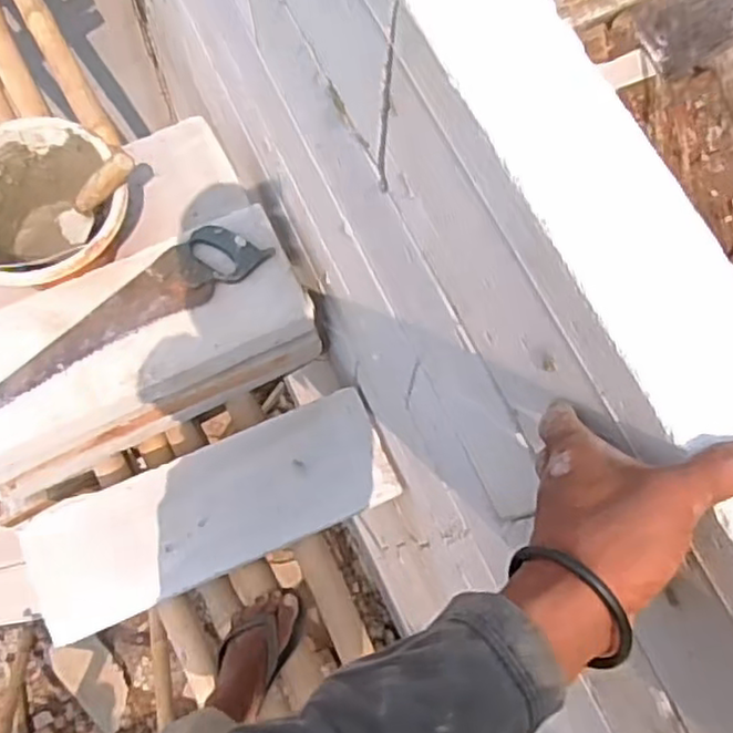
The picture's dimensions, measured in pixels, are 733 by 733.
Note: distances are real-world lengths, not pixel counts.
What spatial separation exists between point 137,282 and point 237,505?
16.03 inches

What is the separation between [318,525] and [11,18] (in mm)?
1429

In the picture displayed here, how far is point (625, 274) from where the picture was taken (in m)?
0.373

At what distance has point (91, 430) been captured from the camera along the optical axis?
110.1 centimetres

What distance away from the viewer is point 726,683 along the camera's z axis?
0.411 metres

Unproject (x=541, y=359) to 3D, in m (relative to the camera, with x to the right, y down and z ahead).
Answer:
(0.104, -0.004, 0.452)

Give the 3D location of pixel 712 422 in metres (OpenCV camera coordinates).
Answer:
(0.157, 0.025, 0.352)

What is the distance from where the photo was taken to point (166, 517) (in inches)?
48.73

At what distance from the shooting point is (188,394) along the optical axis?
121.4cm

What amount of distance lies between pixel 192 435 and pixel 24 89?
88.8cm

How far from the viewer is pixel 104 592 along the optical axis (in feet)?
4.002

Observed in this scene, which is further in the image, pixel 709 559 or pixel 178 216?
pixel 178 216

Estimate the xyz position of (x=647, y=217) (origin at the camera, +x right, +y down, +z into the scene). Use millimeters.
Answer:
(140, -74, 382)

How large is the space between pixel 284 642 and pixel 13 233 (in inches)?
31.12

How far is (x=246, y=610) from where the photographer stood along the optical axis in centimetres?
127.6

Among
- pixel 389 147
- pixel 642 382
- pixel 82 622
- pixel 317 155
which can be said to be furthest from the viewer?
pixel 82 622

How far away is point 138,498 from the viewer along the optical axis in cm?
123.6

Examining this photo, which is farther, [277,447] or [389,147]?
[277,447]

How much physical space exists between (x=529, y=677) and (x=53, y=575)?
109.9 centimetres

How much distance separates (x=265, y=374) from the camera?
130.6 centimetres

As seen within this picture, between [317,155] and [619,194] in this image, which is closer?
[619,194]

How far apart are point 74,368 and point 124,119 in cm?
183.9

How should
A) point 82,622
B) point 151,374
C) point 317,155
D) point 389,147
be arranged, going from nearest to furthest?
point 389,147 → point 317,155 → point 151,374 → point 82,622
